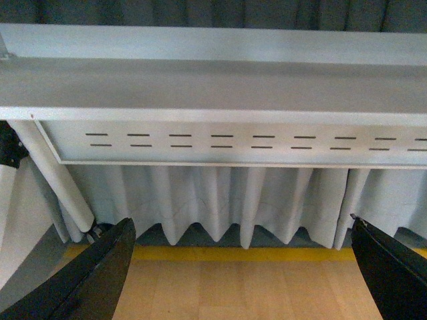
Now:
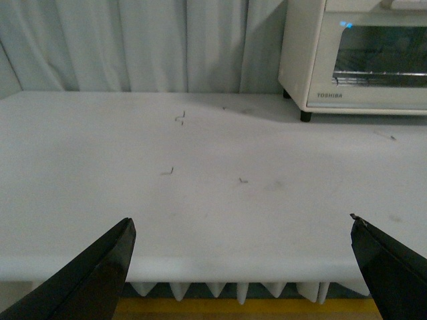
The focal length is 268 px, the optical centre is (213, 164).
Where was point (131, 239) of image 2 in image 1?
on the gripper
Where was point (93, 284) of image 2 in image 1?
on the gripper
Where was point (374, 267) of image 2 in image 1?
on the gripper
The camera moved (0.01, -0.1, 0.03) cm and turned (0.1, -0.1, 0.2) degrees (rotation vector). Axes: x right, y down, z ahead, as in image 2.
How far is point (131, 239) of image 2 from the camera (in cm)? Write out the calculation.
Match in image 1: it moves with the camera, so can't triangulate
Depth by eye ≈ 9.9 cm
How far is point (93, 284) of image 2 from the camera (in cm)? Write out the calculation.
Match in image 1: it moves with the camera, so can't triangulate
Depth by eye ≈ 7.3 cm
